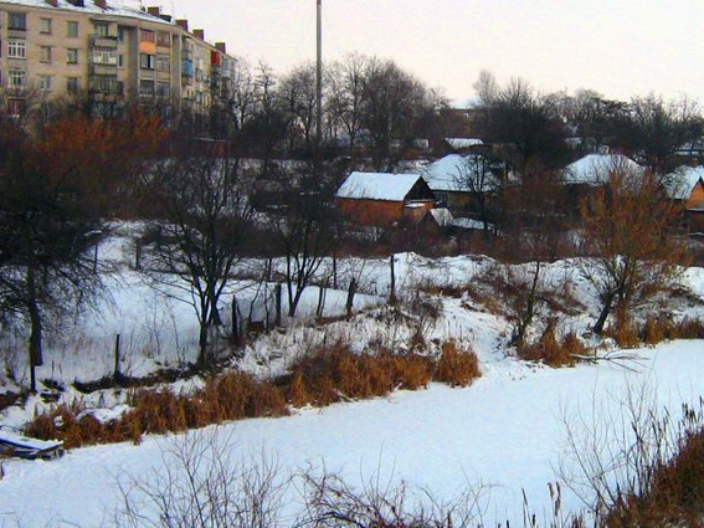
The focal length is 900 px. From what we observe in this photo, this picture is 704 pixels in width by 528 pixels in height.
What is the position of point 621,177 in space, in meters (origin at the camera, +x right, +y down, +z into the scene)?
(7.22, -2.34, 23.54)

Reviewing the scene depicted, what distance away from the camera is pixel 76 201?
1652cm

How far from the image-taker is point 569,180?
3416cm

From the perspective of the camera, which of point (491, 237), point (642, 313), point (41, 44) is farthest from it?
point (41, 44)

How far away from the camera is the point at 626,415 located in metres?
14.7

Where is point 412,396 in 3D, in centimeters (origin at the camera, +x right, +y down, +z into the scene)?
(115, 248, 1688)

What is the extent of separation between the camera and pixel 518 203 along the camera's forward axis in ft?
90.1

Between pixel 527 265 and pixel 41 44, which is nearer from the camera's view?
pixel 527 265

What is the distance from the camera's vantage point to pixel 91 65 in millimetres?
51124

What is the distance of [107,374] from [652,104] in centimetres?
5427

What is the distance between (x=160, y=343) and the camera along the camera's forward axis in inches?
693

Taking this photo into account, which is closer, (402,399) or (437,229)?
(402,399)

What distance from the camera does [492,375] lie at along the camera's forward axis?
18622 millimetres

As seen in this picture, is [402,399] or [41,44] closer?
[402,399]

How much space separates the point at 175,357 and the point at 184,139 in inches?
340

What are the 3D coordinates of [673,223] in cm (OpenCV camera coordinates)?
(937, -119, 2545)

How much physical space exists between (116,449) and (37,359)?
2927mm

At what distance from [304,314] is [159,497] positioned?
1386 cm

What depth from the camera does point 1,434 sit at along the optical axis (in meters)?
13.3

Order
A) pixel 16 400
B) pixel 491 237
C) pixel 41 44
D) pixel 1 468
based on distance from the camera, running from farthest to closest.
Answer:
pixel 41 44 → pixel 491 237 → pixel 16 400 → pixel 1 468

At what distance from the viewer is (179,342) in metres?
17.8

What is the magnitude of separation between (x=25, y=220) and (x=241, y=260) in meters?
4.53

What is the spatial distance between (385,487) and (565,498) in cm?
223
